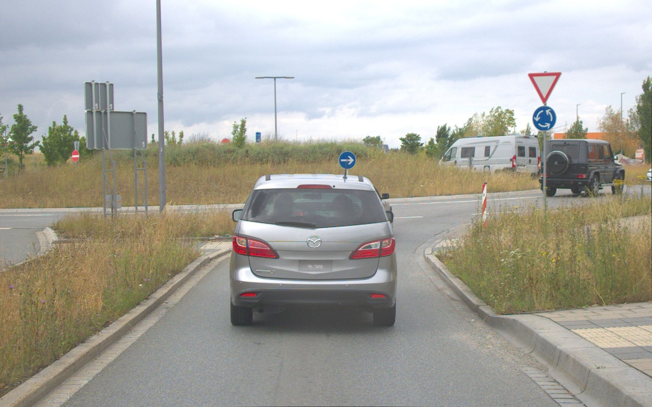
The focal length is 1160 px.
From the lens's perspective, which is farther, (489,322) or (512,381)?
(489,322)

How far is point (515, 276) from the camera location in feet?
45.5

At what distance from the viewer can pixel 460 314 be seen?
1356 centimetres

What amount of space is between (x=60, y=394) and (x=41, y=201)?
3089cm

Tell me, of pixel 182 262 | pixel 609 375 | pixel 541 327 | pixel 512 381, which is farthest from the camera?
pixel 182 262

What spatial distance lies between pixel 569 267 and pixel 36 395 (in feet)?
22.6

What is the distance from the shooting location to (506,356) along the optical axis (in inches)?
406

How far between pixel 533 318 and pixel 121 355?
4202 mm

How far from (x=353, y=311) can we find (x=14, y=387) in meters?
4.69

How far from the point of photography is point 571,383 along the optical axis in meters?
8.92

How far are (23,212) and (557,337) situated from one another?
2879 centimetres

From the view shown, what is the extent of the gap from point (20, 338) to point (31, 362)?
498 mm

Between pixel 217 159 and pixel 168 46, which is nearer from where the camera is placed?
pixel 168 46

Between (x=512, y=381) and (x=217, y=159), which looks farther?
(x=217, y=159)

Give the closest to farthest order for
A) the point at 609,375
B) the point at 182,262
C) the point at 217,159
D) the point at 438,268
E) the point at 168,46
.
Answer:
the point at 609,375, the point at 182,262, the point at 438,268, the point at 168,46, the point at 217,159

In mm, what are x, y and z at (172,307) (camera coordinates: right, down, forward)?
(-1817, 1287, 13941)

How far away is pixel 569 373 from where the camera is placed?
919 centimetres

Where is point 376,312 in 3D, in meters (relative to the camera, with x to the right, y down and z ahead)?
(0.53, 1.15, 11.88)

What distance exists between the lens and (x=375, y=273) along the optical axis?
452 inches

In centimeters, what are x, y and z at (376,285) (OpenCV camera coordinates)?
(51, 83, 1141)

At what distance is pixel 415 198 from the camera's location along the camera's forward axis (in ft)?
125

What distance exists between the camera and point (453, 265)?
729 inches

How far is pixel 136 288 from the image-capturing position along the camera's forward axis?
13912mm
